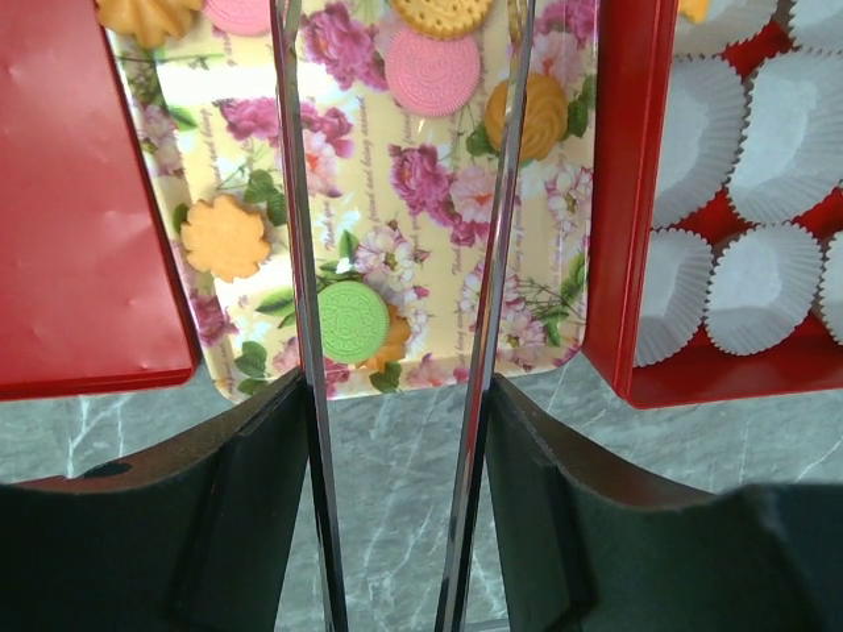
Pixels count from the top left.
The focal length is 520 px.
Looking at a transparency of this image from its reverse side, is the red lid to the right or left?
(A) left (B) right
B

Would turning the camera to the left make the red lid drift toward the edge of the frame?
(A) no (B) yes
A

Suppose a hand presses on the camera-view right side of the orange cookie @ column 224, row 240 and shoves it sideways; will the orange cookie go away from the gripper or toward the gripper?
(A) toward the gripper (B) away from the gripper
B

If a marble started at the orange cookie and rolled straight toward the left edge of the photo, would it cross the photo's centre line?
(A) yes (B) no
B

